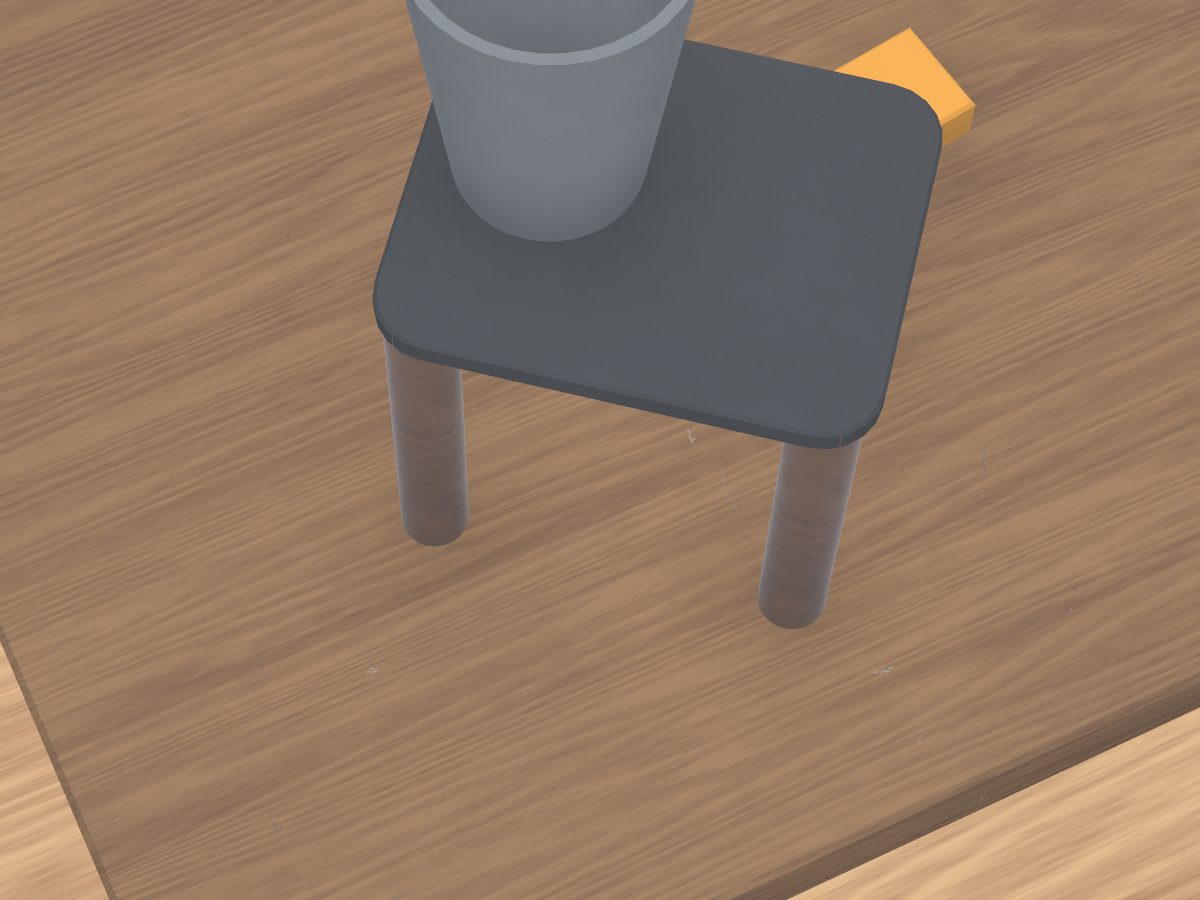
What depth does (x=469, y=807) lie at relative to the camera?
77.3cm

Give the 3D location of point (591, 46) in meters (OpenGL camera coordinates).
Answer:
(-0.002, 0.098, -0.716)

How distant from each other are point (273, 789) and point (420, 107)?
214 millimetres

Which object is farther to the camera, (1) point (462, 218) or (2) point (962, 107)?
(2) point (962, 107)

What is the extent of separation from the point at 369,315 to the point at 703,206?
0.498 ft

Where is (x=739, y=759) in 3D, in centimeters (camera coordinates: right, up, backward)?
(3.7, -8.2, -78.1)

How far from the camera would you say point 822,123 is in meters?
0.728

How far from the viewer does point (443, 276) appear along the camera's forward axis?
27.84 inches

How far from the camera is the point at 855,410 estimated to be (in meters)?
0.693

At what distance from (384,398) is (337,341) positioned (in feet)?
0.074

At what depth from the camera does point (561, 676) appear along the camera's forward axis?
790mm

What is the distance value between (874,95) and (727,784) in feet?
0.608

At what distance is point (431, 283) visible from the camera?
0.706 meters

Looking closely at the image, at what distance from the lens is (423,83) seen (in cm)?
87.2

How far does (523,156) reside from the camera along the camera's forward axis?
66.8 cm

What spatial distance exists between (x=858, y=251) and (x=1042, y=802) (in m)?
0.880

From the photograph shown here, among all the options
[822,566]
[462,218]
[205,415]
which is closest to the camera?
[462,218]

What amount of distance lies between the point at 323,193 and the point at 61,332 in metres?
0.086

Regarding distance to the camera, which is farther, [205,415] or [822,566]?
[205,415]

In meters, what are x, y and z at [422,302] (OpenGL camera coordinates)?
(-0.042, 0.035, -0.704)

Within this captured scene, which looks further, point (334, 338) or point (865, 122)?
point (334, 338)

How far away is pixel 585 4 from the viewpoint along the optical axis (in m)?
0.704

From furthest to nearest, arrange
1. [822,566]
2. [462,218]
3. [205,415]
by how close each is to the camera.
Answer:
[205,415], [822,566], [462,218]
